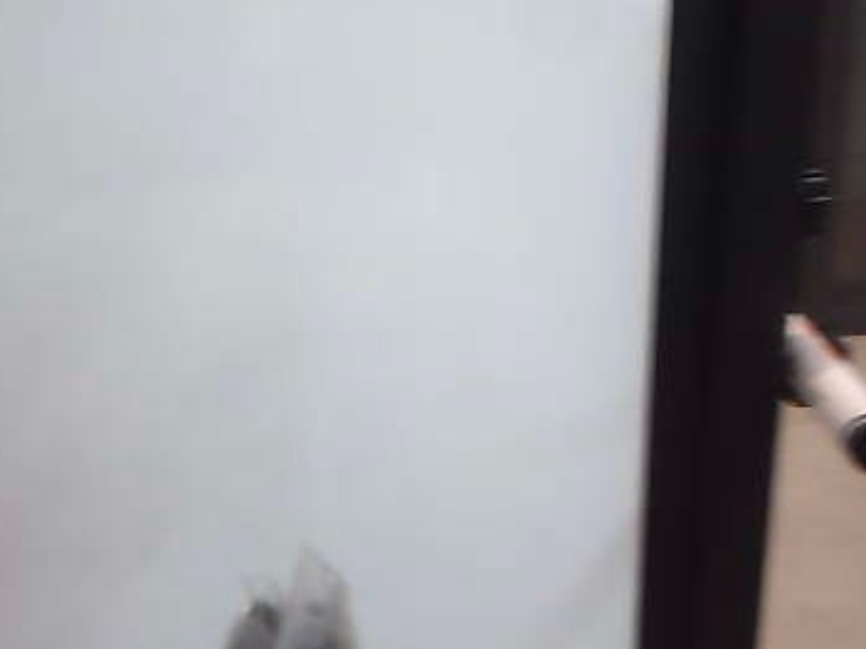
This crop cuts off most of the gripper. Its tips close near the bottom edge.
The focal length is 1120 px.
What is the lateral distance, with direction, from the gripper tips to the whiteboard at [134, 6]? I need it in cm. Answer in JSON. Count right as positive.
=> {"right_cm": -6.4}
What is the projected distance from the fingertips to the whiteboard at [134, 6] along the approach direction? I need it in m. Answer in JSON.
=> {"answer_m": 0.218}
